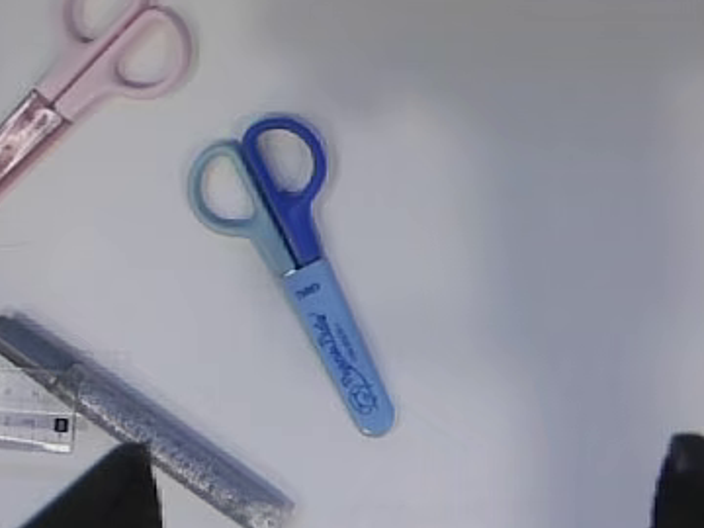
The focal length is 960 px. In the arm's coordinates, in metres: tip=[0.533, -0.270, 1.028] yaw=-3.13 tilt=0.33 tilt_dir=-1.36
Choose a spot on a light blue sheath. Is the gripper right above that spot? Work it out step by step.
Light blue sheath: pixel (313, 290)
Going straight down, the gripper lands at: (433, 268)
Gap right in the picture ≈ -0.043 m
Gap up in the picture ≈ -0.007 m
Picture right, in the arm's axes = (cos(yaw), sin(yaw)) = (cos(-3.13), sin(-3.13)) = (-1.000, -0.012)
Picture up, in the arm's axes = (-sin(yaw), cos(yaw)) = (0.012, -1.000)
Move = gap right * picture right + gap up * picture up = -0.043 * (-1.000, -0.012) + (-0.007) * (0.012, -1.000) = (0.043, 0.008) m
Goal = tip + move = (0.533, -0.270) + (0.043, 0.008) = (0.576, -0.262) m
Distance to move = sqrt(0.043^2 + 0.008^2) = 0.044 m
Lined up (within 0.02 m)? 0.044 >= 0.02, so no
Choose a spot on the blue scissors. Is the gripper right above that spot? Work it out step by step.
Blue scissors: pixel (278, 223)
Going straight down, the gripper lands at: (433, 268)
Gap right in the picture ≈ -0.057 m
Gap up in the picture ≈ 0.018 m
Picture right, in the arm's axes = (cos(yaw), sin(yaw)) = (cos(-3.13), sin(-3.13)) = (-1.000, -0.012)
Picture up, in the arm's axes = (-sin(yaw), cos(yaw)) = (0.012, -1.000)
Move = gap right * picture right + gap up * picture up = -0.057 * (-1.000, -0.012) + 0.018 * (0.012, -1.000) = (0.057, -0.017) m
Goal = tip + move = (0.533, -0.270) + (0.057, -0.017) = (0.590, -0.287) m
Distance to move = sqrt(0.057^2 + (-0.017)^2) = 0.059 m
Lined up (within 0.02 m)? 0.059 >= 0.02, so no
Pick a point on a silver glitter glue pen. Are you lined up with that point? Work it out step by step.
Silver glitter glue pen: pixel (69, 378)
Going straight down, the gripper lands at: (433, 268)
Gap right in the picture ≈ -0.133 m
Gap up in the picture ≈ -0.038 m
Picture right, in the arm's axes = (cos(yaw), sin(yaw)) = (cos(-3.13), sin(-3.13)) = (-1.000, -0.012)
Picture up, in the arm's axes = (-sin(yaw), cos(yaw)) = (0.012, -1.000)
Move = gap right * picture right + gap up * picture up = -0.133 * (-1.000, -0.012) + (-0.038) * (0.012, -1.000) = (0.133, 0.040) m
Goal = tip + move = (0.533, -0.270) + (0.133, 0.040) = (0.666, -0.230) m
Distance to move = sqrt(0.133^2 + 0.040^2) = 0.139 m
Lined up (within 0.02 m)? 0.139 >= 0.02, so no
